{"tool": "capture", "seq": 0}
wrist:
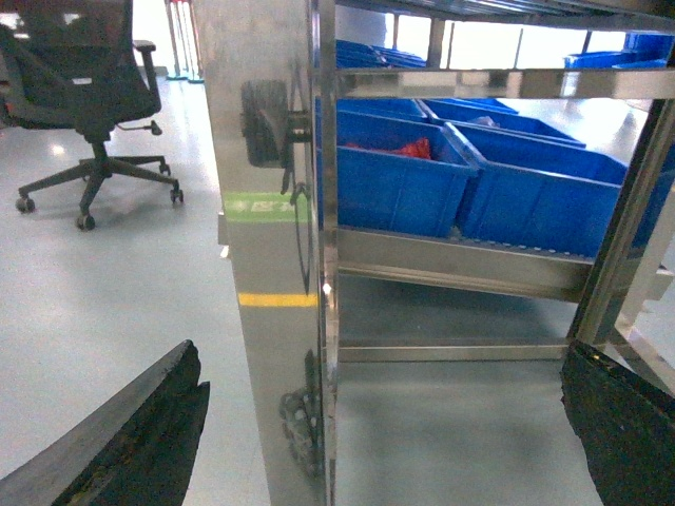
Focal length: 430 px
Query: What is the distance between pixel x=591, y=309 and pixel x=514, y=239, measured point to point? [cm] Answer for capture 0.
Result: I'd say 21.3cm.
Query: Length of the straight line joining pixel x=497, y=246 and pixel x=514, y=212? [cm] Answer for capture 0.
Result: Roughly 8.0cm in a straight line.
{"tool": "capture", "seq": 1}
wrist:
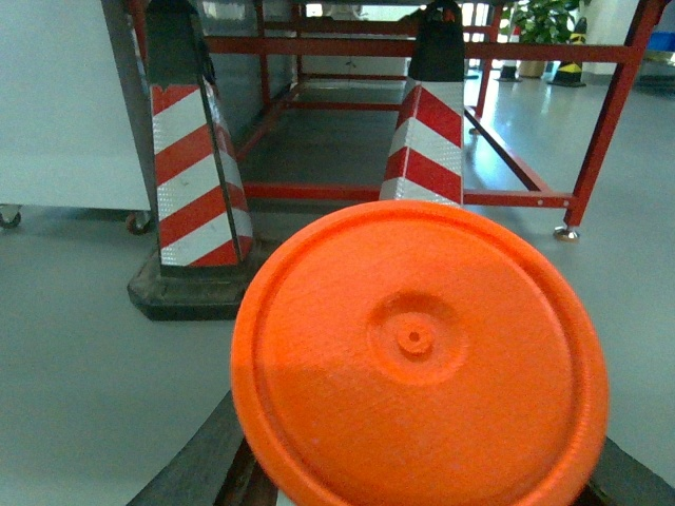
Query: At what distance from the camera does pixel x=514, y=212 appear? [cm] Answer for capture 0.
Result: It's roughly 90.0cm from the lens.
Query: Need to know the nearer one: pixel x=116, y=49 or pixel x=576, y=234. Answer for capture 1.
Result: Pixel x=116, y=49, I think.
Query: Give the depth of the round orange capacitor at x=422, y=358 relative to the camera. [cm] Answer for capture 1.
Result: About 6.4cm from the camera.
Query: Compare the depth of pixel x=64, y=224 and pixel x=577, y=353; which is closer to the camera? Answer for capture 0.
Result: Pixel x=577, y=353, I think.
